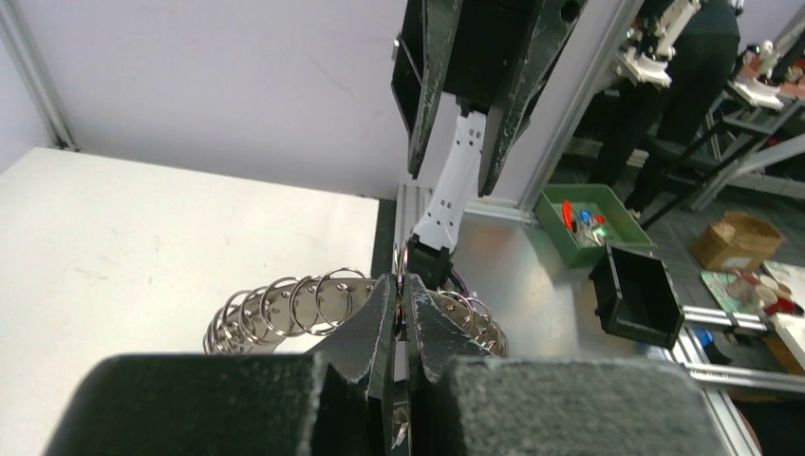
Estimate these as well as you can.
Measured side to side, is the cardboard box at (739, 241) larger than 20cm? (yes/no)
yes

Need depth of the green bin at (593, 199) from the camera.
99.5cm

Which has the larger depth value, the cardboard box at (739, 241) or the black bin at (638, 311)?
the cardboard box

